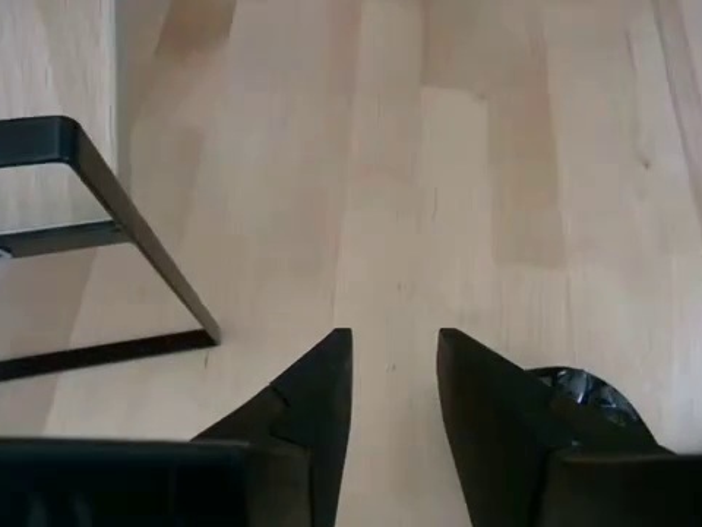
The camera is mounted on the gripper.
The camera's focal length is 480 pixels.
> Would you say the spot at pixel <180, 65> sits under 0.43 m away from the camera? Yes or no?
Yes
> Is distance camera to the spot at pixel <382, 289> smaller than 0.5 m? Yes or no?
Yes
> Which has the larger distance to the camera, the spot at pixel <438, 37> or the spot at pixel <543, 431>?
The spot at pixel <438, 37>
> Give the 3D distance separating the spot at pixel <180, 65> and the spot at pixel <139, 349>.
Roughly 0.198 m
> which is deeper the spot at pixel <89, 208> or the spot at pixel <417, 267>
The spot at pixel <417, 267>
> Find the distance between the spot at pixel <139, 349> and the camera.
Roughly 0.253 m
